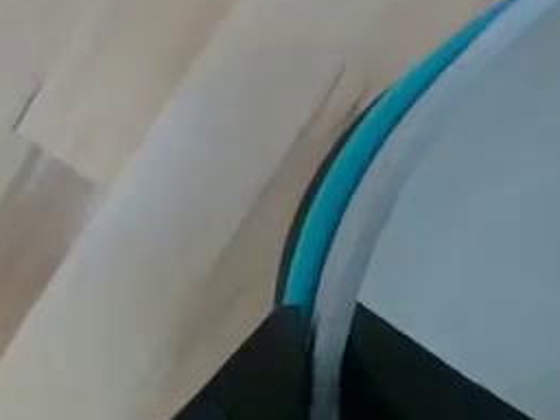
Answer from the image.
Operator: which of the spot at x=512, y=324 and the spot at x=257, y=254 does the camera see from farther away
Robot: The spot at x=257, y=254.
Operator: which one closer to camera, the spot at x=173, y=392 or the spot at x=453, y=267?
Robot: The spot at x=453, y=267.
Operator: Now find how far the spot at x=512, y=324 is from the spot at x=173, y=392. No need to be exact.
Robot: 140 millimeters.
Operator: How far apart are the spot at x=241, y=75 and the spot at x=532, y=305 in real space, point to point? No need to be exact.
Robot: 138 millimeters.
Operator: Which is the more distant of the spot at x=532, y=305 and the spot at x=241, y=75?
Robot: The spot at x=241, y=75.
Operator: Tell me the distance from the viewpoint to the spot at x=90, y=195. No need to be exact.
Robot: 239 millimeters.
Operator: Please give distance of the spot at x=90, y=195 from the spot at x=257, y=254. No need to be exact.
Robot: 60 millimeters.
